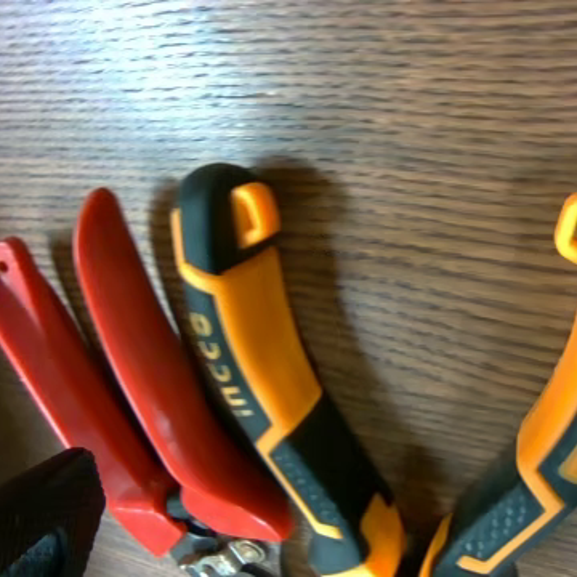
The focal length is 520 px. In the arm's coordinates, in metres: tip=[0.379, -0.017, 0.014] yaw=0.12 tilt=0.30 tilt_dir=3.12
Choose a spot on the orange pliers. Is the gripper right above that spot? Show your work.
Orange pliers: pixel (279, 399)
Going straight down, the gripper lands at: (387, 400)
Offset right in the image ≈ -0.016 m
Offset up in the image ≈ 0.010 m
Image right, in the arm's axes = (cos(yaw), sin(yaw)) = (cos(0.12), sin(0.12)) = (0.993, 0.120)
Image up, in the arm's axes = (-sin(yaw), cos(yaw)) = (-0.120, 0.993)
Move = offset right × image right + offset up × image up = -0.016 × (0.993, 0.120) + 0.010 × (-0.120, 0.993) = (-0.017, 0.008) m
Goal = tip + move = (0.379, -0.017) + (-0.017, 0.008) = (0.362, -0.009) m
Distance to move = √((-0.017)² + 0.008²) = 0.019 m
Lined up (within 0.02 m)? 0.019 < 0.02, so yes
